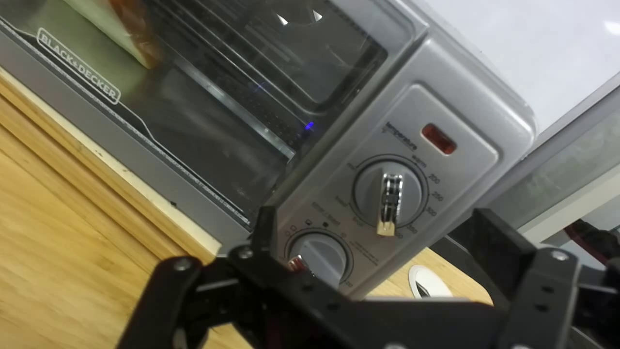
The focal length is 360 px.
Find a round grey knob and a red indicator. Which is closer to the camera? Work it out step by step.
Round grey knob: pixel (319, 250), depth ≈ 20.9 cm
Red indicator: pixel (433, 134), depth ≈ 18.5 cm
Compare the depths: 18.5 < 20.9
Closer: red indicator
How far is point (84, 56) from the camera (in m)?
0.22
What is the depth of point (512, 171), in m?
0.72
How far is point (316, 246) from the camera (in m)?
0.21
